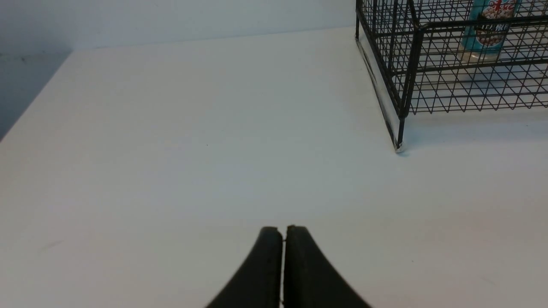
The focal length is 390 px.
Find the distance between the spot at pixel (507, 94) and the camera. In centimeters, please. In camera coordinates, the spot at pixel (507, 94) has a depth of 39.9 cm.
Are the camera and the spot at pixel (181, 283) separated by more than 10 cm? yes
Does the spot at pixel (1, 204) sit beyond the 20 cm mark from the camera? yes
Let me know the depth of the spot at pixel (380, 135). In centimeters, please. The distance from the camera to the spot at pixel (380, 135) comes out to 38.1 cm.
